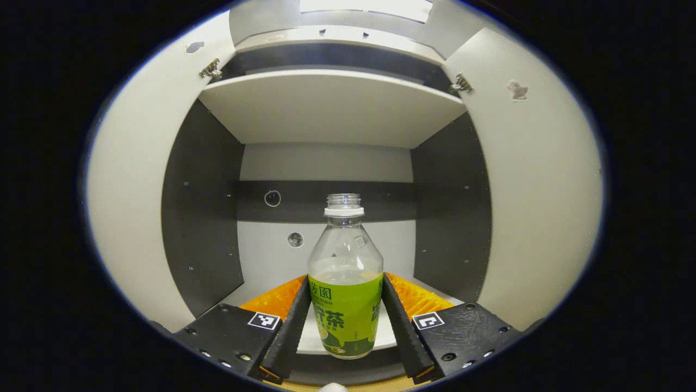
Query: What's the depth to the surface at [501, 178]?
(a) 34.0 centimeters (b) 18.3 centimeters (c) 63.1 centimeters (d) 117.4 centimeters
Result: b
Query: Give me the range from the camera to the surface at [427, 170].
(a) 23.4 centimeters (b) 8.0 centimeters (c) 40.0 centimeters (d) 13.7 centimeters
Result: c
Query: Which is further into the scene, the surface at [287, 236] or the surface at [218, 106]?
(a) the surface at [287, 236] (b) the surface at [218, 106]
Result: a
